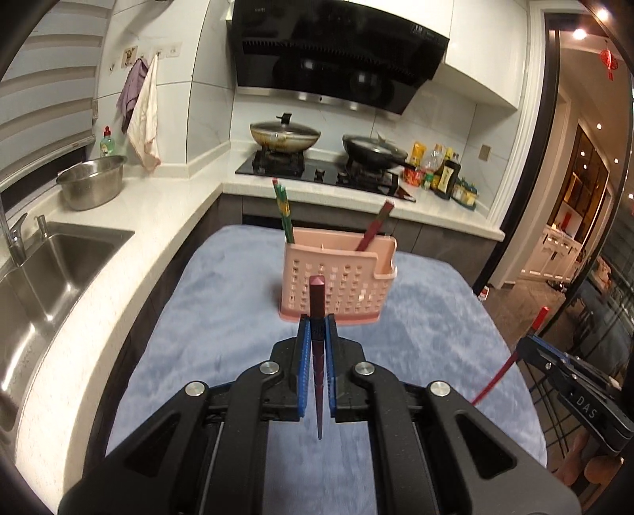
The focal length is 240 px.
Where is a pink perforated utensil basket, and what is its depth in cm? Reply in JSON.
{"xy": [359, 279], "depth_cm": 37.4}
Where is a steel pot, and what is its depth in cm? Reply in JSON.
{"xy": [280, 136], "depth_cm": 87.7}
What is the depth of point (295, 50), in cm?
78.3
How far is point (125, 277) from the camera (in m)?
0.333
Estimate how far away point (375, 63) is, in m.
0.807
